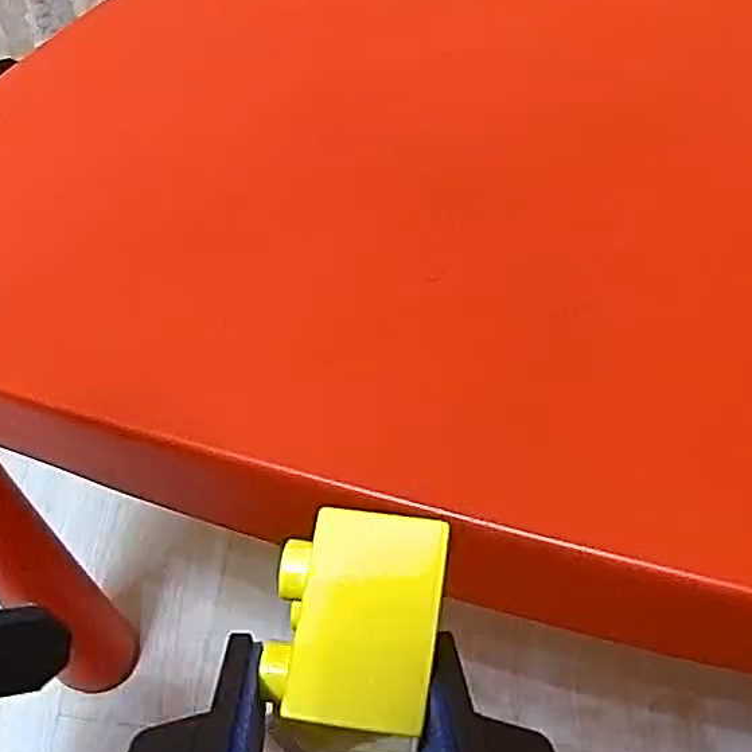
<question>Give an estimate of the overall length of the yellow block @ (369, 636). Tell me briefly.</question>
<answer>About 0.031 m, I think.</answer>
<question>Before I do anything, I need to know how wide the yellow block @ (369, 636) is. Tell me briefly.</question>
<answer>0.020 m wide.</answer>
<question>What distance is the yellow block @ (369, 636) from the camera at? Tell me briefly.</question>
<answer>Maybe 0.112 m.</answer>
